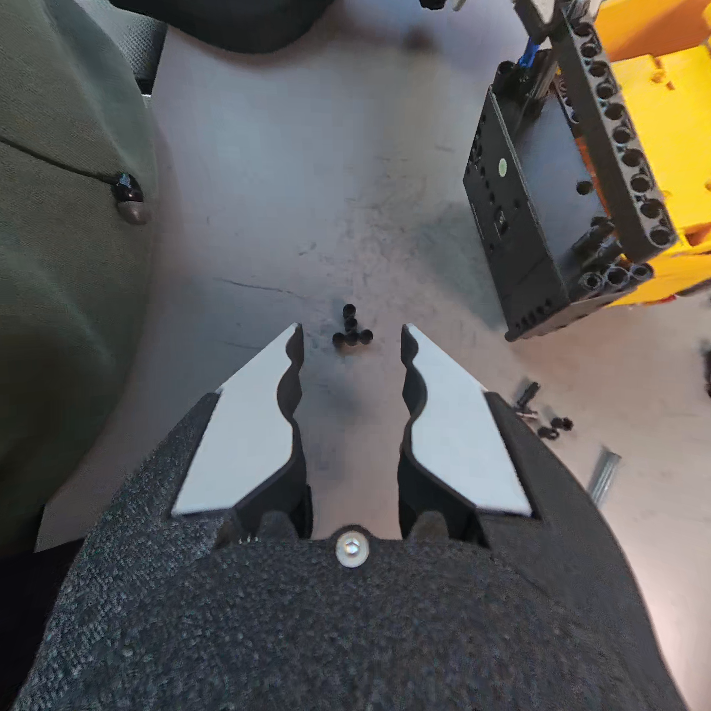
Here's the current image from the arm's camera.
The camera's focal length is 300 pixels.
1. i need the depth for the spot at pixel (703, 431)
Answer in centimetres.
17.2 cm, roughly.
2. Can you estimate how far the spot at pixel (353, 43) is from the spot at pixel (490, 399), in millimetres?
Somewhere around 268 mm.
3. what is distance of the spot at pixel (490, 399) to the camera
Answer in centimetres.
I'd estimate 9.0 cm.
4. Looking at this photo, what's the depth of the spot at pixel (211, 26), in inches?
Maybe 7.8 in.
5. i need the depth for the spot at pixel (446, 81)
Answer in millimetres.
Depth: 209 mm.
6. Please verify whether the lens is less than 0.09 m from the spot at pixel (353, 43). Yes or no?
No.
